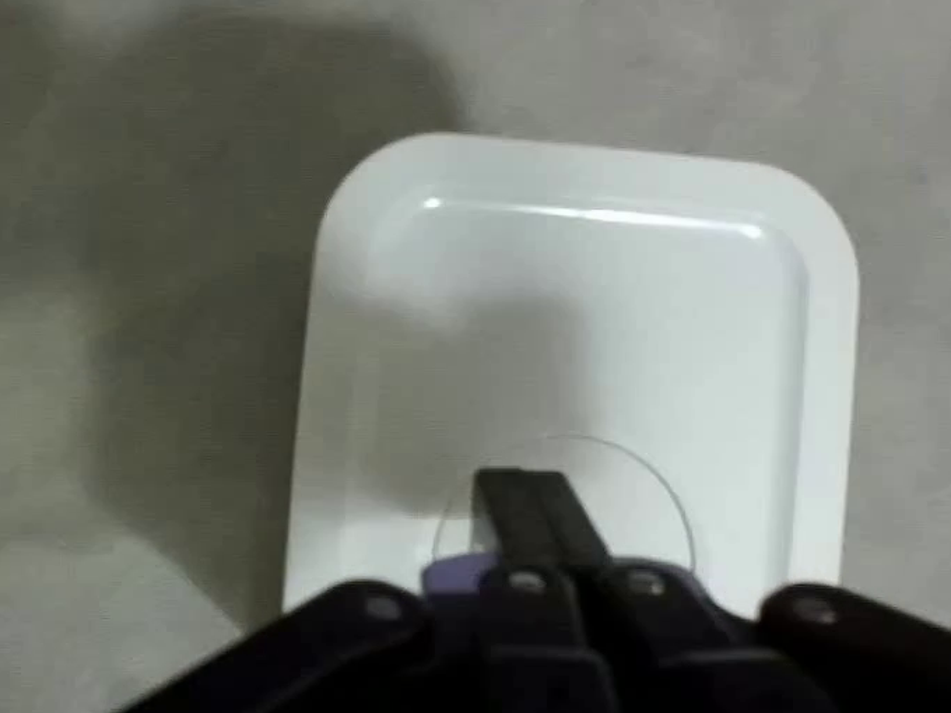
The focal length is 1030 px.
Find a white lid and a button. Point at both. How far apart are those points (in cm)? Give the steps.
White lid: pixel (681, 323), depth ~ 19.5 cm
Button: pixel (639, 519), depth ~ 19.6 cm
Offset across the image ~ 3.8 cm
Depth offset = 19.6 - 19.5 = 0.1 cm
Straight-line distance = sqrt(offset across the image**2 + depth offset**2) = sqrt(3.8**2 + 0.1**2) = 3.8 cm
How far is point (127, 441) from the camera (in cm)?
34.6
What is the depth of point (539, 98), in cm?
35.5
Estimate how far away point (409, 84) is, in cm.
35.1
